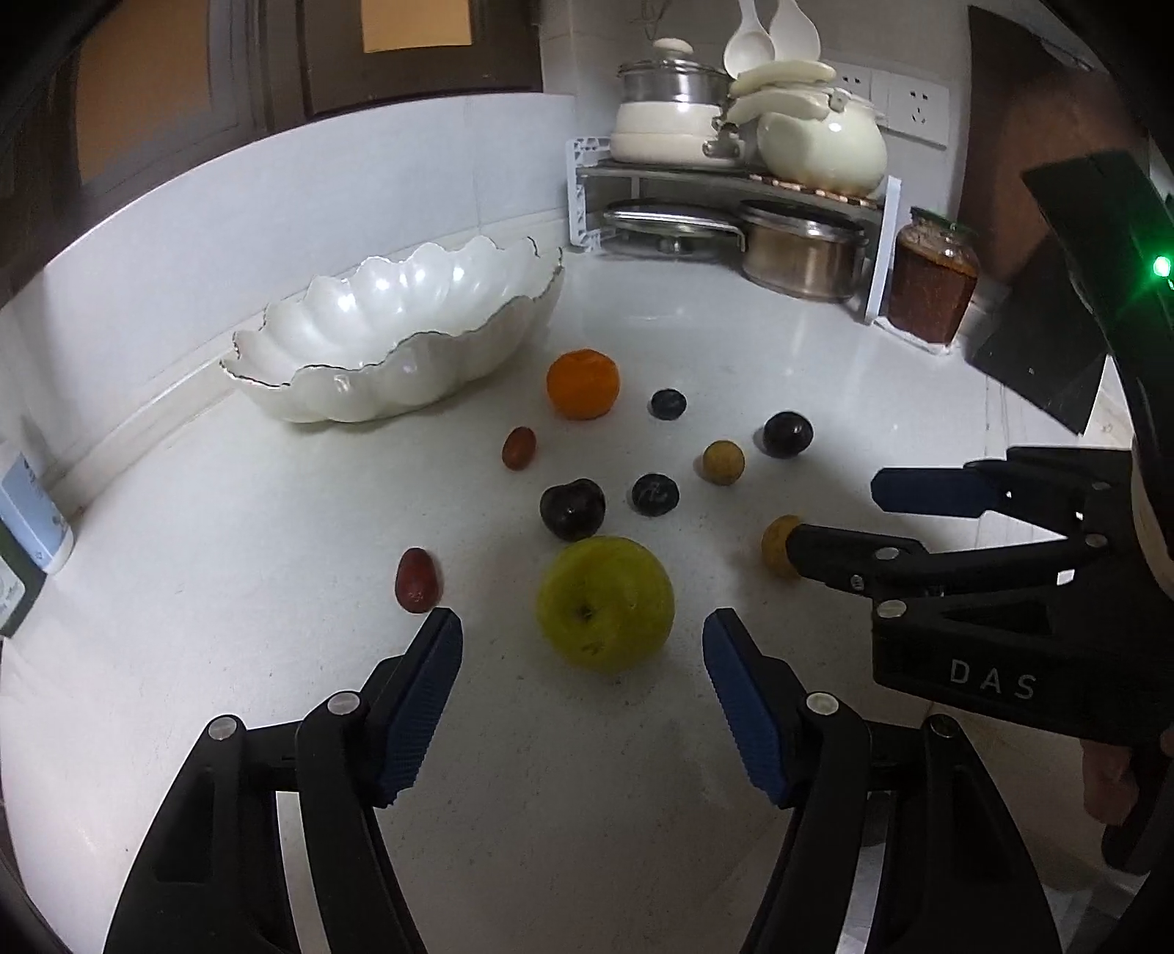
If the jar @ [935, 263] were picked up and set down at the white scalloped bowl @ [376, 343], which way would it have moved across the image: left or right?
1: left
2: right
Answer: 1
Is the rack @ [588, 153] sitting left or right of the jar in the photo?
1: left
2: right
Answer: 1
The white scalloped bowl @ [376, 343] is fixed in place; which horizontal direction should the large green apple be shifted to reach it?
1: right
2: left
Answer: 2
